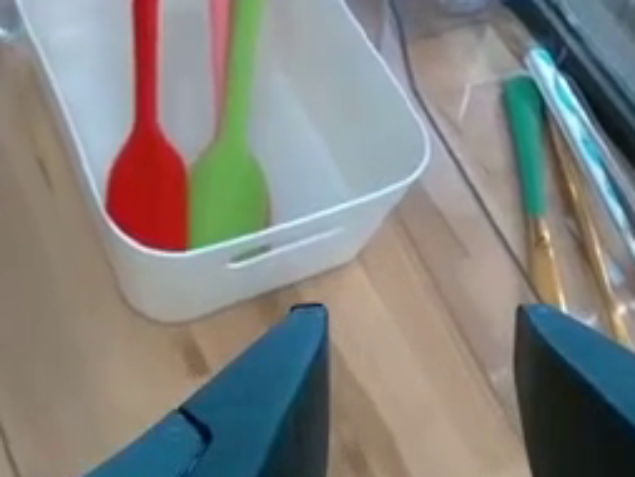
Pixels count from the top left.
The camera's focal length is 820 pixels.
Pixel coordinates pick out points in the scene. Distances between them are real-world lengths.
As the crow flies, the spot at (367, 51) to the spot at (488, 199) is 11.8 centimetres.
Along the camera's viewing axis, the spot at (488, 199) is 43.7 centimetres out.
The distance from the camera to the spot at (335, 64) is 39.2 centimetres.
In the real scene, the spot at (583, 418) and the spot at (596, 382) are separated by 0.4 centimetres, point to point.
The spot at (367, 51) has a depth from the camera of 36.7 centimetres.
